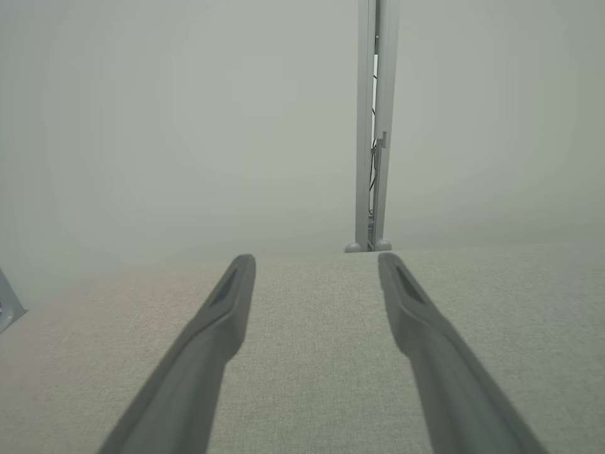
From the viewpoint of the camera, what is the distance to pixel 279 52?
0.603 m

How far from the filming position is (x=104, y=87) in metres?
0.639

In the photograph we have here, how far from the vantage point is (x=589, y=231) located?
0.720m

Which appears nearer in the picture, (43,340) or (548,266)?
(43,340)

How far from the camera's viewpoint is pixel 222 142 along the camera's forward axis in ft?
2.212

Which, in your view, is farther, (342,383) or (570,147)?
(570,147)

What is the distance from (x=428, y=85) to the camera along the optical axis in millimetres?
620

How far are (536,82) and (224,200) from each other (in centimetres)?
71.4

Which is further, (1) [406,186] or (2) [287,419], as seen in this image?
(1) [406,186]

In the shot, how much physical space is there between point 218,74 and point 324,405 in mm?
614

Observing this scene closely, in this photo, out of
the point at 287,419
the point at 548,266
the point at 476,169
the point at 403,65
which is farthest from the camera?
the point at 476,169

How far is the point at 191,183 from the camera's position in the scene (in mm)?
714

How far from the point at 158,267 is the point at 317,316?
28.3cm

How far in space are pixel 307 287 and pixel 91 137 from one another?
0.605m

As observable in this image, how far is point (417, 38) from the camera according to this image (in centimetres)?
59.0

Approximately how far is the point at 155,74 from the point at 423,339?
2.355 feet

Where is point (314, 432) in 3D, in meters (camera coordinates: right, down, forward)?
(0.009, 0.148, 0.213)

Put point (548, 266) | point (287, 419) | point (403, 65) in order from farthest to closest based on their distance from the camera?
1. point (403, 65)
2. point (548, 266)
3. point (287, 419)

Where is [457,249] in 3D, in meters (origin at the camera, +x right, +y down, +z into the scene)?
(0.240, 0.034, 0.457)

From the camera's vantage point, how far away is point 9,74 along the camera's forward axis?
2.075 ft

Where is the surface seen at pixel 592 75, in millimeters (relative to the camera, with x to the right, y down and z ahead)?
(599, -316, 586)

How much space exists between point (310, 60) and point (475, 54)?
0.328 meters

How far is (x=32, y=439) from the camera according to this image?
229 mm
